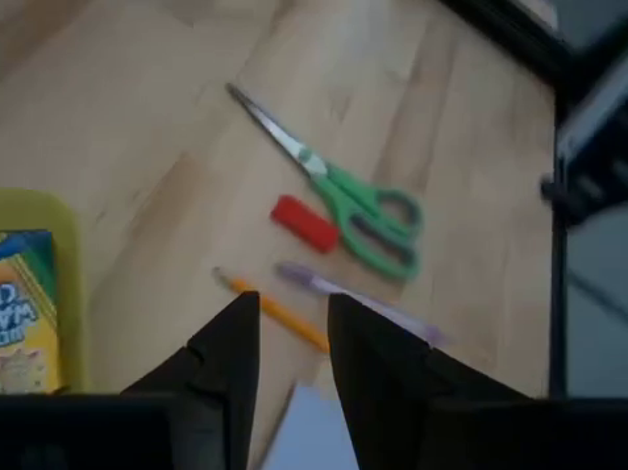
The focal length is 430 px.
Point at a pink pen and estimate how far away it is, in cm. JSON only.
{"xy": [292, 271], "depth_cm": 28.3}
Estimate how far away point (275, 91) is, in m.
0.337
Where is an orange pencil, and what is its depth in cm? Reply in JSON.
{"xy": [296, 324], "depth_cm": 26.6}
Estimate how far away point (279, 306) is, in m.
0.267
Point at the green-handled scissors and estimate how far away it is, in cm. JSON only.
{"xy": [354, 199], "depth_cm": 31.9}
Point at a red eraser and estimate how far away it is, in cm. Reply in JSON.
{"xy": [292, 215], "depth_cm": 29.5}
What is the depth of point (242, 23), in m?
0.352
